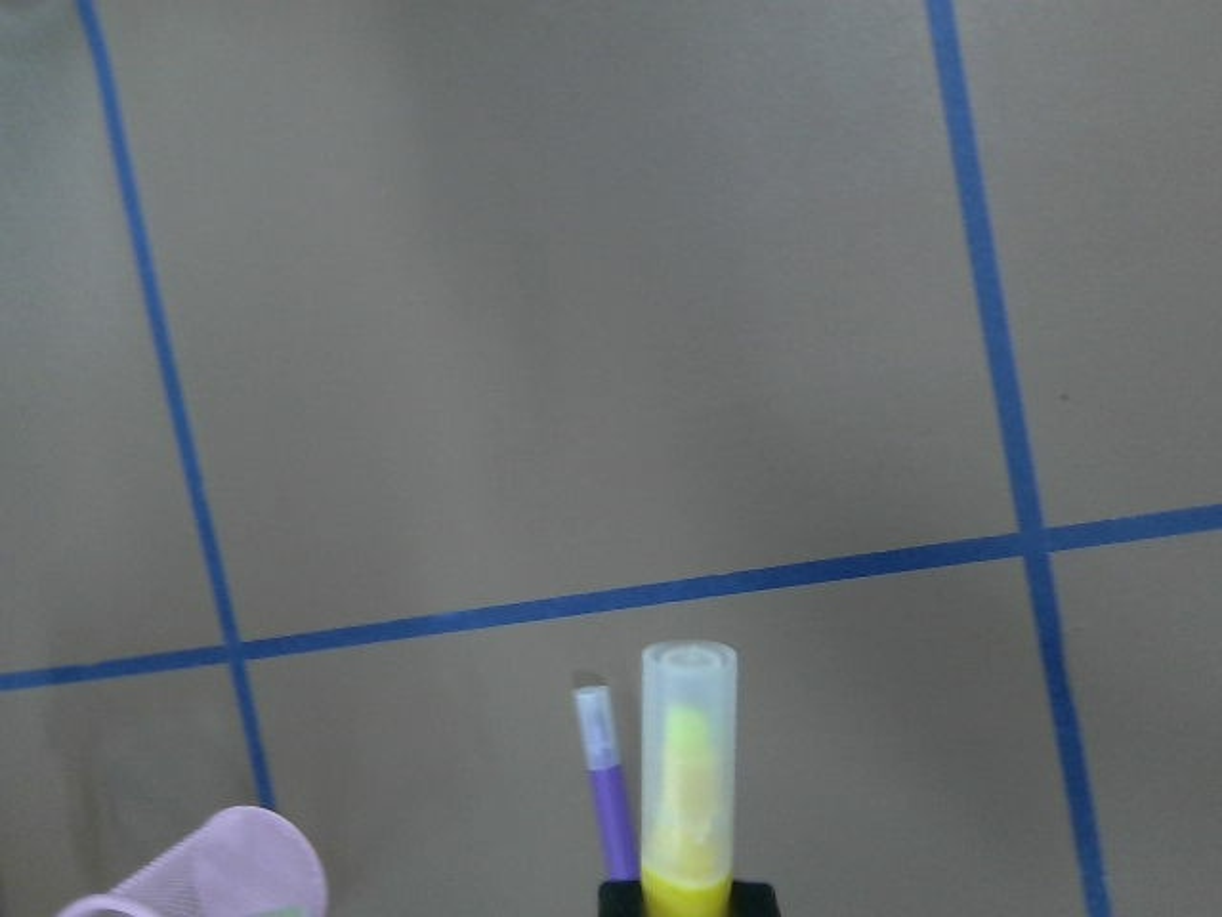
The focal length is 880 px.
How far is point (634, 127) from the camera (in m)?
0.391
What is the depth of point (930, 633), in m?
0.378
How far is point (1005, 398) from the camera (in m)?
0.363
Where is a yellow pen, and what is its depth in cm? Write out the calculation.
Position in the image: (690, 686)
Endpoints: (642, 779), (734, 779)
Span in pixels = 734 - 642 = 92 px
Physical span ~ 1.6 cm
Depth = focal length * physical span / span in pixels = 880 * 1.6 / 92 = 15.3 cm
